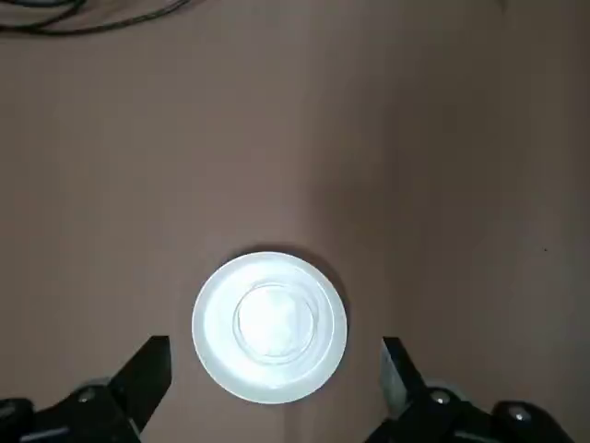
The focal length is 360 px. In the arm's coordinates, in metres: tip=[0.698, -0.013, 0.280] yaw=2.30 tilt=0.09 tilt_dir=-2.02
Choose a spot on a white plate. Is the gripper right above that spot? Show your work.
White plate: pixel (269, 316)
Where the gripper would land: (301, 260)
Offset right in the picture ≈ -0.041 m
Offset up in the picture ≈ -0.070 m
Picture right, in the arm's axes = (cos(yaw), sin(yaw)) = (cos(2.30), sin(2.30)) = (-0.666, 0.746)
Picture up, in the arm's axes = (-sin(yaw), cos(yaw)) = (-0.746, -0.666)
Move = offset right · picture right + offset up · picture up = -0.041 · (-0.666, 0.746) + (-0.070) · (-0.746, -0.666) = (0.080, 0.016) m
Target = tip + move = (0.698, -0.013) + (0.080, 0.016) = (0.778, 0.003) m
Length of the move = √(0.080² + 0.016²) = 0.082 m
Lined up (within 0.02 m)? 0.082 ≥ 0.02, so no
